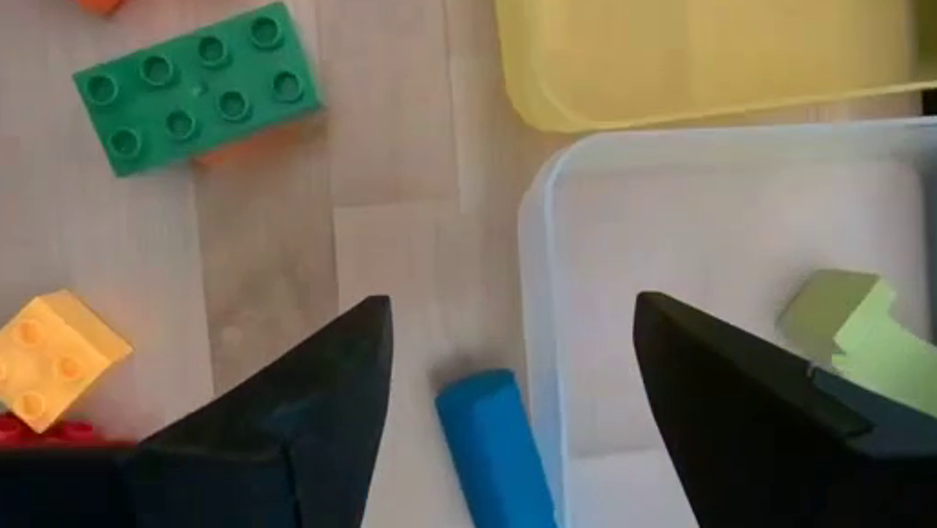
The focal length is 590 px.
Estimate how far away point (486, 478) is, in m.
0.198
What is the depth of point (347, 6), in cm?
21.5
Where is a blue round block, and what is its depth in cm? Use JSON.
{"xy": [492, 459], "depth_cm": 19.7}
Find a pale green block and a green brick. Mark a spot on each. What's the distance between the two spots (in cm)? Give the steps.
Pale green block: at (881, 340), depth ≈ 21.8 cm
Green brick: at (200, 86), depth ≈ 17.0 cm
Offset across the image ≈ 24.7 cm
Depth offset = 21.8 - 17.0 = 4.8 cm
Total distance = √(offset across the image² + depth offset²) = √(24.7² + 4.8²) = 25.2 cm
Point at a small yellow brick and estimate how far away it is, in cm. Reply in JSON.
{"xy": [48, 354], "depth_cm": 18.9}
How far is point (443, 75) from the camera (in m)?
0.219
